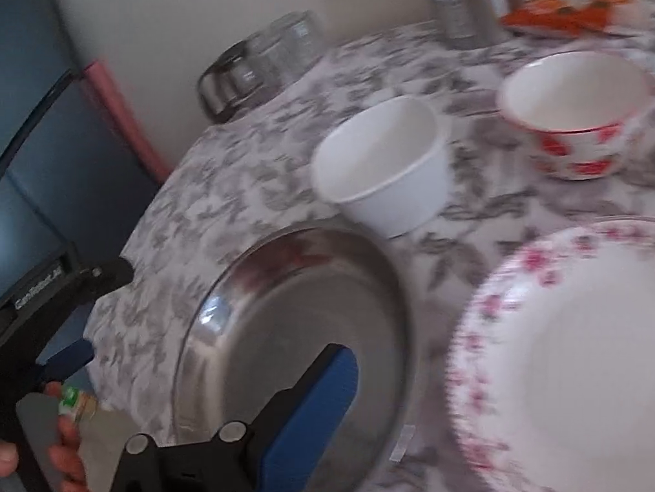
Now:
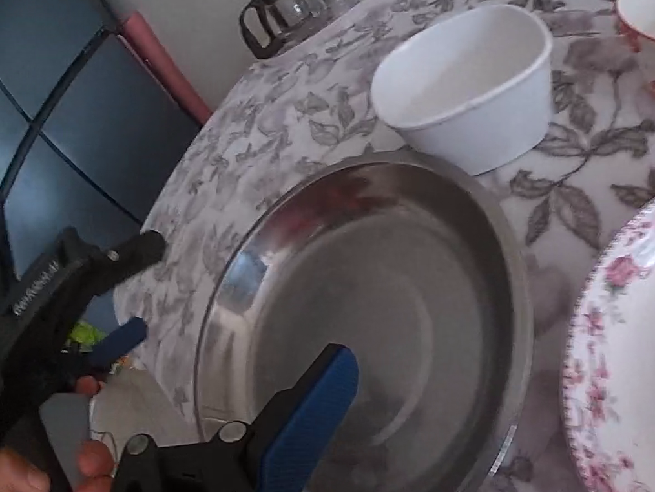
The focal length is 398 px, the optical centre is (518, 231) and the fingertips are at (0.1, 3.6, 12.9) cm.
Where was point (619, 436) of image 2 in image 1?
[497, 426]
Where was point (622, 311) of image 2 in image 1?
[497, 335]
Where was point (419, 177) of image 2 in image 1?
[349, 240]
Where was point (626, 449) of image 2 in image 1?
[503, 436]
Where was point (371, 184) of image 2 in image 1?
[313, 245]
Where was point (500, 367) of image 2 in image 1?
[405, 382]
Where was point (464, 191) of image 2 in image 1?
[380, 251]
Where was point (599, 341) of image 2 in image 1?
[478, 356]
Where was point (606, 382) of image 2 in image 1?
[485, 386]
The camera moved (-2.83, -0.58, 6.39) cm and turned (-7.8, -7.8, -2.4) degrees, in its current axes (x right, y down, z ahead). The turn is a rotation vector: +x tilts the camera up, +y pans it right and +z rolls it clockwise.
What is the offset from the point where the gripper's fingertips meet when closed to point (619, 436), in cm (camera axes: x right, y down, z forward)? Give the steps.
In image 1: (497, 426)
Lens distortion: too large to triangulate
Depth ~ 13.9 cm
Right of the camera ~ 4.0 cm
Down from the camera ~ 8.1 cm
Offset = (right, down, depth) - fingertips = (4.0, 8.1, 13.9) - (0.1, 3.6, 12.9) = (3.9, 4.5, 1.0) cm
Between the fingers? no
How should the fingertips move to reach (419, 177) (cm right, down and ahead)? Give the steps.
In image 1: (349, 240)
Lens distortion: small
Corrected for the turn = (349, 240) rotated by (7.8, 7.8, 2.4) degrees = (410, 181)
Disparity in x = 410 - 419 = -9 px, too small to triangulate
Depth ~ 21.9 cm
Right of the camera ~ -5.6 cm
Down from the camera ~ -3.0 cm
Offset = (right, down, depth) - fingertips = (-5.6, -3.0, 21.9) - (0.1, 3.6, 12.9) = (-5.7, -6.6, 9.0) cm
Between the fingers? no
